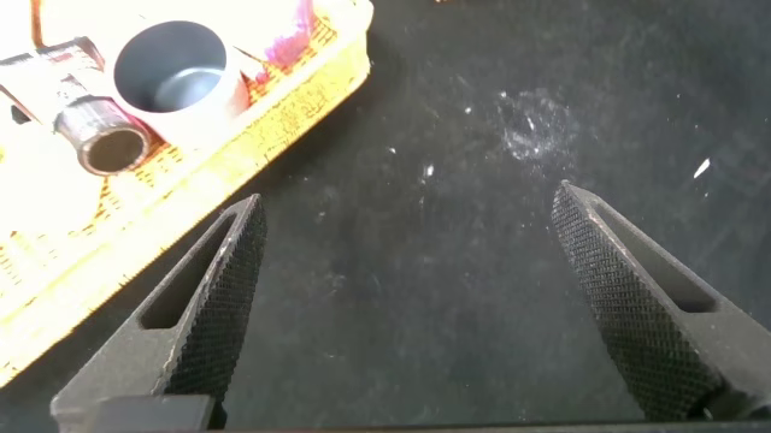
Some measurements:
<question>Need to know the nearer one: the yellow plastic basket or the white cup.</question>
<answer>the yellow plastic basket</answer>
